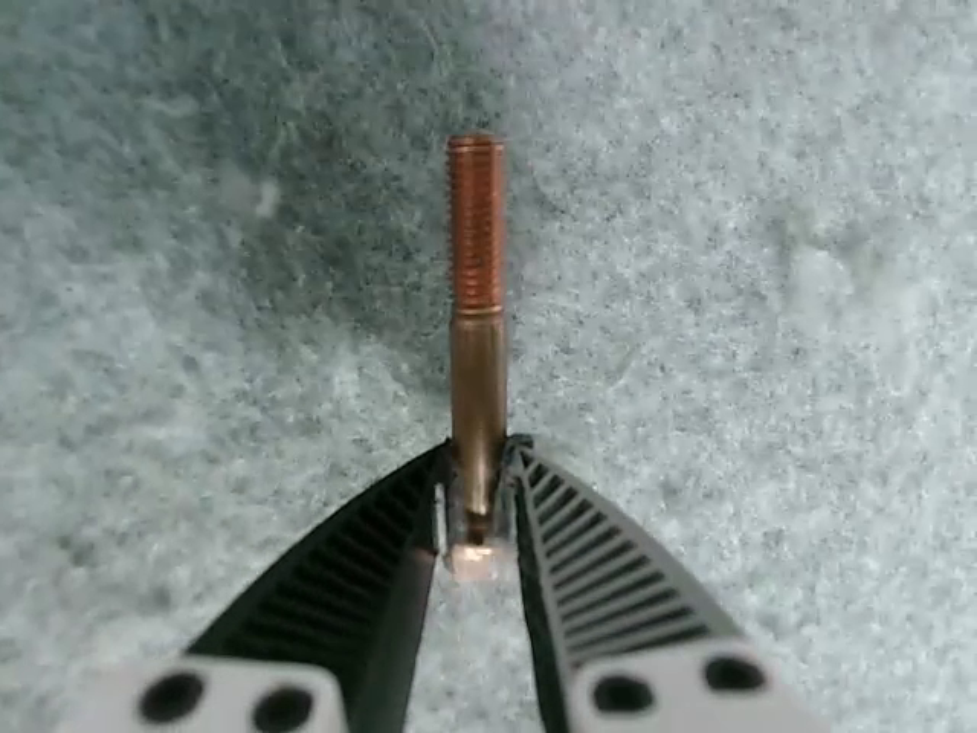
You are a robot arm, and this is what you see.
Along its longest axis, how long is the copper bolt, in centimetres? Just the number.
7.1
